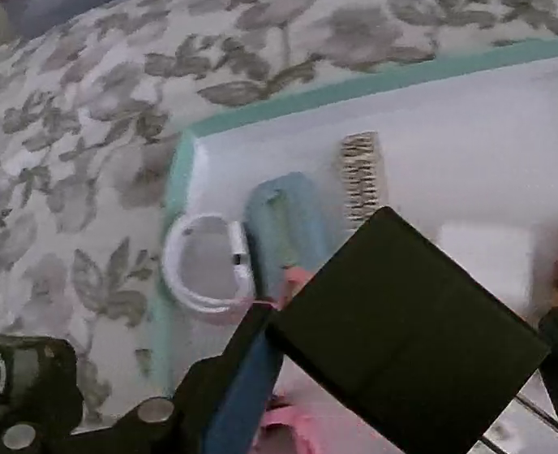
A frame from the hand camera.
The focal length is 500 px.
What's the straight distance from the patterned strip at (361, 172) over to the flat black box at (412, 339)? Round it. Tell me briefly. Best guess: 16 cm.
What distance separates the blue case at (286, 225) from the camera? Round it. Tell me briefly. About 25 cm.
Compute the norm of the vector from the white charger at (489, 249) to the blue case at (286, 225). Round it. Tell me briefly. About 10 cm.
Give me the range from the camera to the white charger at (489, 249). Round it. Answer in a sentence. I'd say 20 cm.
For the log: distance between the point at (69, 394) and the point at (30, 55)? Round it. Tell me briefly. Roughly 52 cm in a straight line.
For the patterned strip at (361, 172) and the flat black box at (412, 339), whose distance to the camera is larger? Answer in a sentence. I think the patterned strip.
